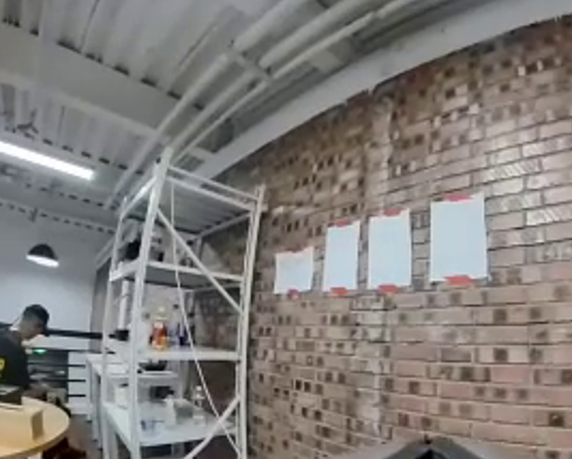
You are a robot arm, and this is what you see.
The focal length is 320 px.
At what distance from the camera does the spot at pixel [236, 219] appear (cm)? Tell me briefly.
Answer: The depth of the spot at pixel [236, 219] is 226.6 cm.
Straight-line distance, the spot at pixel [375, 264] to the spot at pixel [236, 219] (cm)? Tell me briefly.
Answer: Between the spot at pixel [375, 264] and the spot at pixel [236, 219], the distance is 124.7 cm.
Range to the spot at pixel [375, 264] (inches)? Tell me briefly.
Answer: The camera is separated from the spot at pixel [375, 264] by 48.5 in.
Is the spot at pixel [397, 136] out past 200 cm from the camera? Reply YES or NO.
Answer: NO
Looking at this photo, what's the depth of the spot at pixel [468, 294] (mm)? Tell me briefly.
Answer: Relative to the camera, the spot at pixel [468, 294] sits at a depth of 883 mm.
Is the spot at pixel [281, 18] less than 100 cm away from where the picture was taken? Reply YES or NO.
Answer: NO
